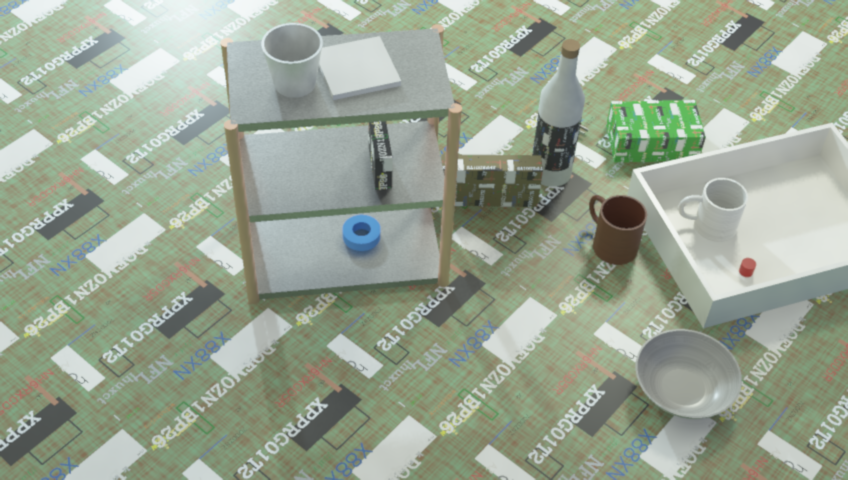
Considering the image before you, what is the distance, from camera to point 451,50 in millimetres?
2388

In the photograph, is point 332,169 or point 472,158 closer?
point 332,169

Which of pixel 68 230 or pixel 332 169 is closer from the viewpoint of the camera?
pixel 332 169

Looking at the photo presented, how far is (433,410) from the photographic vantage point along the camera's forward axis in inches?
72.78

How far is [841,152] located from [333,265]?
940mm

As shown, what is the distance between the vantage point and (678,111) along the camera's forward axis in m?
2.203

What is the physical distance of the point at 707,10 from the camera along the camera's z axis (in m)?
2.493

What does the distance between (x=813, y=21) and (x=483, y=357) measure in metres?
1.114

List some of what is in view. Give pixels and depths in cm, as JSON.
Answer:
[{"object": "cup", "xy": [293, 49], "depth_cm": 171.5}, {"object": "mug", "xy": [717, 209], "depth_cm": 202.5}]

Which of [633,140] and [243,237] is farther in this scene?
[633,140]

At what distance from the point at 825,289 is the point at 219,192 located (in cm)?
105.7

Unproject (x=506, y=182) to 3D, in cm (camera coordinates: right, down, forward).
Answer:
(14.3, -10.0, 207.5)

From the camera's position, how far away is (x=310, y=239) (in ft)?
6.698

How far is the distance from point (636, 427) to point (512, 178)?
488mm

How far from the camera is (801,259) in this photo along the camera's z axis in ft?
6.767

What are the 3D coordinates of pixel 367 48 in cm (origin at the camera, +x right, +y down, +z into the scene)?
(-8.3, -28.2, 176.1)

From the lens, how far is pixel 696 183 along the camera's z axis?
7.109ft

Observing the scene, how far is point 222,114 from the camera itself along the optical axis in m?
2.252
